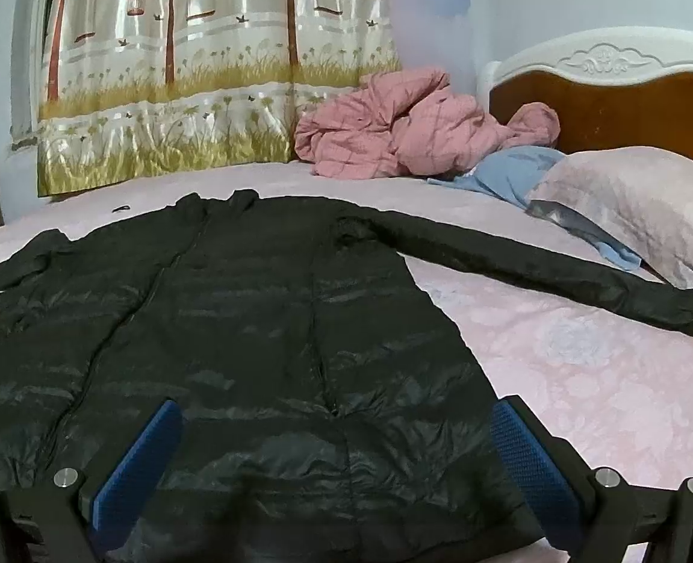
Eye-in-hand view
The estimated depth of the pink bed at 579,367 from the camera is 24.0 cm.
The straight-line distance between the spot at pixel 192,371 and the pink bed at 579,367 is 28.4 cm.
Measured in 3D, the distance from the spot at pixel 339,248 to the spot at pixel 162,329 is 25.3 cm.
